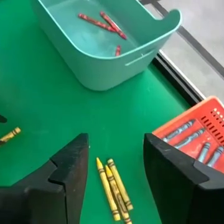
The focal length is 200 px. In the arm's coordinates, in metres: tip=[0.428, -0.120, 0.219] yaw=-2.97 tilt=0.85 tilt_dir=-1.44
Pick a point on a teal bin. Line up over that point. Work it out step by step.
Teal bin: at (108, 59)
Going straight down, the gripper lands at: (100, 191)
Error right in the picture: about 0.003 m
Error up in the picture: about 0.146 m
Picture right, in the arm's axes = (cos(yaw), sin(yaw)) = (cos(-2.97), sin(-2.97)) = (-0.985, -0.171)
Picture up, in the arm's axes = (-sin(yaw), cos(yaw)) = (0.171, -0.985)
Move = error right * picture right + error up * picture up = 0.003 * (-0.985, -0.171) + 0.146 * (0.171, -0.985) = (0.022, -0.144) m
Target = tip + move = (0.428, -0.120) + (0.022, -0.144) = (0.450, -0.264) m
Distance to move = sqrt(0.022^2 + (-0.144)^2) = 0.146 m
Lined up before moving (within 0.02 m)? 0.146 >= 0.02, so no
